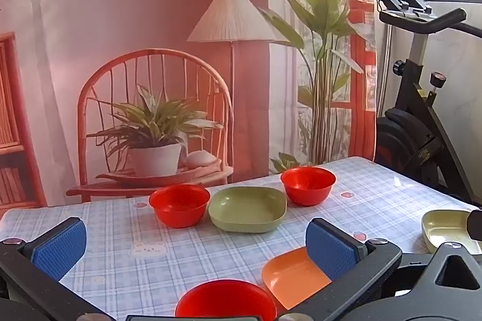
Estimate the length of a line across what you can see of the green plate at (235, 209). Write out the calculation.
Actual size ≈ 13.9 cm
Edges: (208, 210), (286, 210)
Apparent size = 286 - 208 = 78 px
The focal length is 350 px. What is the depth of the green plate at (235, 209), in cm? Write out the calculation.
Depth = focal length · actual size / apparent size = 350 · 13.9 / 78 = 62.4 cm
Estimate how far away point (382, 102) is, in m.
1.145
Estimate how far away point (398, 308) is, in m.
0.057
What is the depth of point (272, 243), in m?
0.532
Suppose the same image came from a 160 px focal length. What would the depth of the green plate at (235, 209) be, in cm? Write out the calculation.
Depth = focal length · actual size / apparent size = 160 · 13.9 / 78 = 28.5 cm
